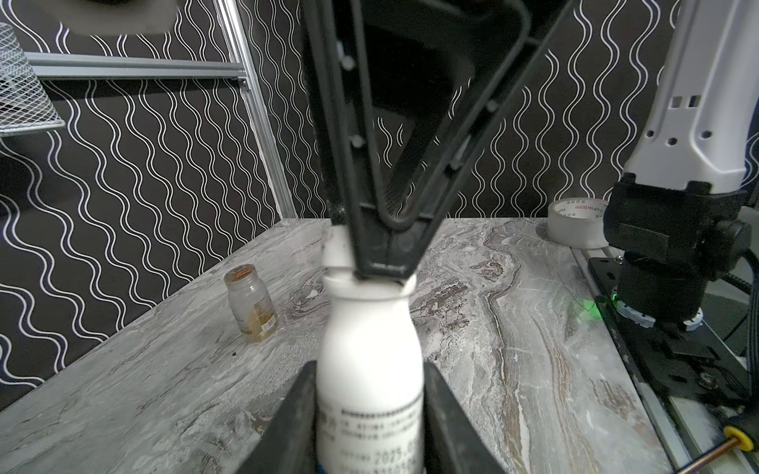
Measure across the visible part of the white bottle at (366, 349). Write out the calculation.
Physical size: about 3.0 cm
Edge pixels: (320, 349), (420, 349)
Size in the image = 420 - 320 = 100 px
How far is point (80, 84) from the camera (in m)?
0.45
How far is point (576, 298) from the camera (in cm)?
34.4
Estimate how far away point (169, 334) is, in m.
0.42
